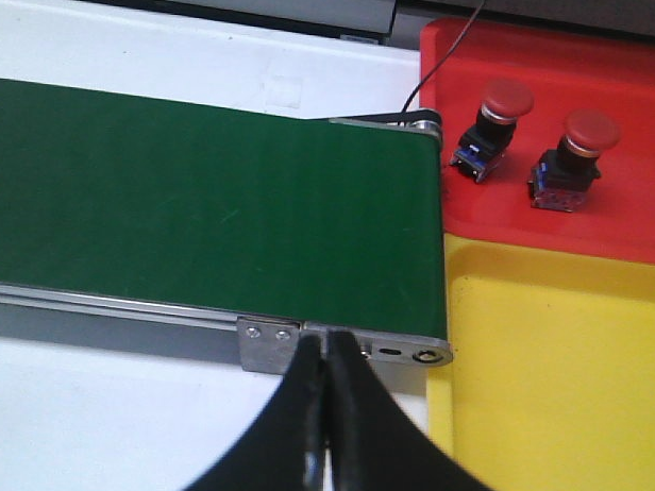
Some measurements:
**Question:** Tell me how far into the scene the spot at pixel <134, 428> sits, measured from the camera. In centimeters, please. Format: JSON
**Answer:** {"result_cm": 30.0}

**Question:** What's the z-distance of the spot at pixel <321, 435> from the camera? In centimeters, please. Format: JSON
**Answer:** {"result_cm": 8.0}

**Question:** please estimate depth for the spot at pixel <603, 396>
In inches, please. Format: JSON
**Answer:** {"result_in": 13.2}

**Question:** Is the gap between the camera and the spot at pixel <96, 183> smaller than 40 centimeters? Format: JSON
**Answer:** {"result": true}

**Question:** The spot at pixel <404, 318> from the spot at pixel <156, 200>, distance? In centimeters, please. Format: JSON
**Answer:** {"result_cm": 15.6}

